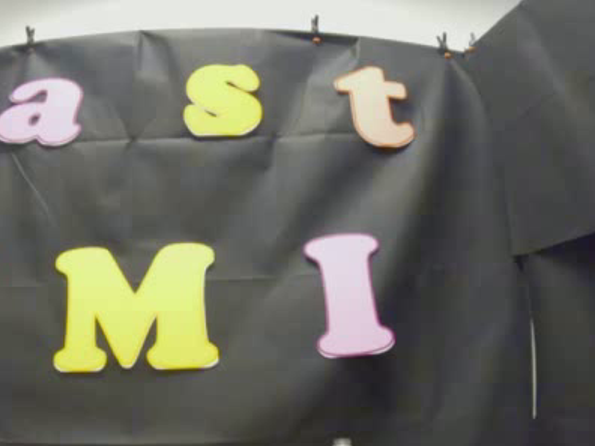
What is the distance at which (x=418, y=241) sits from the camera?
1.152m

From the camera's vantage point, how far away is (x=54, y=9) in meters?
1.374

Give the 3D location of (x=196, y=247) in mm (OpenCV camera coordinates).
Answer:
(-227, 59, 1068)

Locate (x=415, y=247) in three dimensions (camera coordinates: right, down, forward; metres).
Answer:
(0.285, 0.057, 1.142)

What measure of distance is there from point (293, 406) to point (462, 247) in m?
0.605

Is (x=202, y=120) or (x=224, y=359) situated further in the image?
(x=202, y=120)

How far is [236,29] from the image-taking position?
54.41 inches

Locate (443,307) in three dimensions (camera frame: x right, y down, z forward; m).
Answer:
(0.350, 0.210, 1.089)

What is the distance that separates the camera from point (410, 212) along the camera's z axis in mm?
1166

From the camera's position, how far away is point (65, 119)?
1.126 m

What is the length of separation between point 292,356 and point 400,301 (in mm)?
293

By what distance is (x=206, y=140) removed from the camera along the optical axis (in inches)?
46.97

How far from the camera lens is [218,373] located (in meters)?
0.941

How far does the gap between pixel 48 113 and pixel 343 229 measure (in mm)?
826

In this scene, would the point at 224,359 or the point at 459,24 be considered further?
the point at 459,24

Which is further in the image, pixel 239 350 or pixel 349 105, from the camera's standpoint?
pixel 349 105

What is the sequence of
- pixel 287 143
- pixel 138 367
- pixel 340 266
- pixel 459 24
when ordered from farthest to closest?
pixel 459 24
pixel 287 143
pixel 340 266
pixel 138 367

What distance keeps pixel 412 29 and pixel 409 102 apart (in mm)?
438

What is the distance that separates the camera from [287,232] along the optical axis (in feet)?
3.665

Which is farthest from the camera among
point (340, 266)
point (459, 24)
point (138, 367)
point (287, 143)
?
point (459, 24)

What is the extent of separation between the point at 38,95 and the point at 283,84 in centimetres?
66.9

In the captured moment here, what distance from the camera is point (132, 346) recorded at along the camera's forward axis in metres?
0.936

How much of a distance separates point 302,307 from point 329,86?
2.409ft
